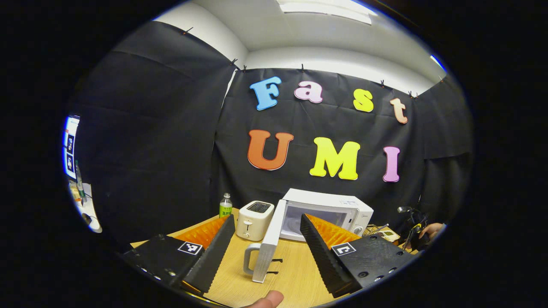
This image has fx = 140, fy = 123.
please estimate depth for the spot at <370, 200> 721 millimetres
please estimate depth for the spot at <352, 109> 836 millimetres
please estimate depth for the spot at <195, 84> 714 millimetres
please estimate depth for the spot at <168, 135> 635 millimetres
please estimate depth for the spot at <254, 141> 917 millimetres
